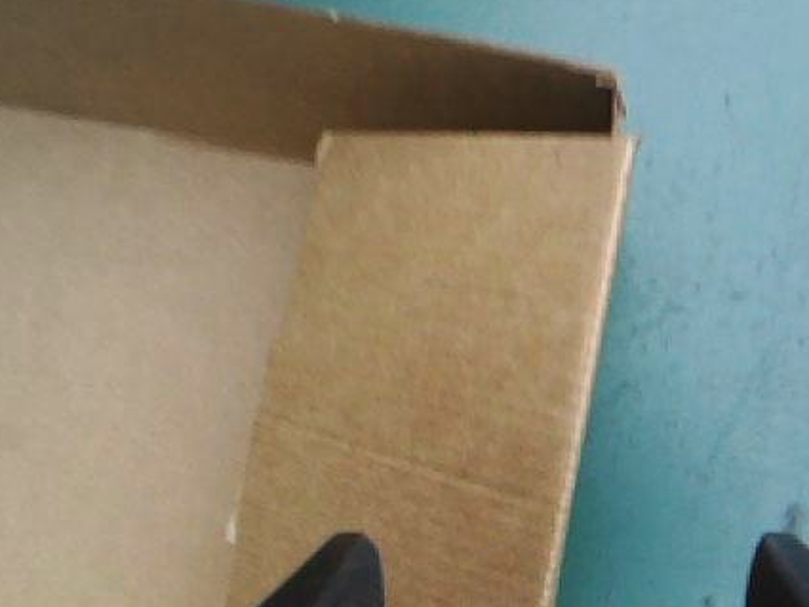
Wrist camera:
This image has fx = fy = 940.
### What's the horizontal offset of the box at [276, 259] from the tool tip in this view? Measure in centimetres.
Best guess: 9.4 cm left.

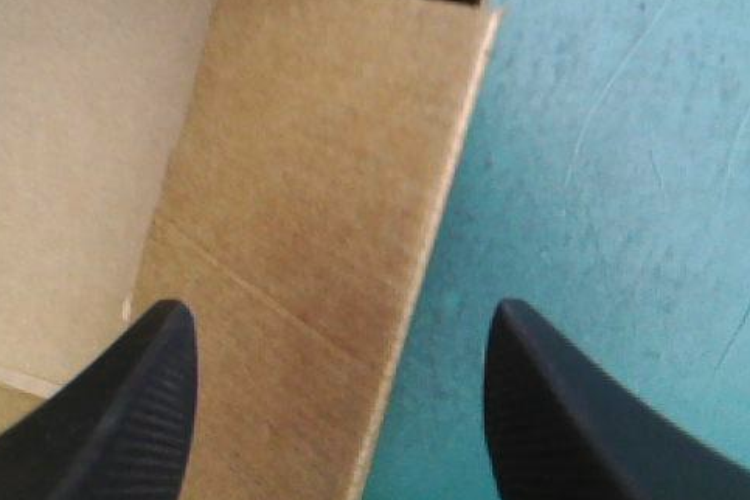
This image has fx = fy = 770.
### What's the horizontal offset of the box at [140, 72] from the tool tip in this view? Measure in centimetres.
Best guess: 7.2 cm left.

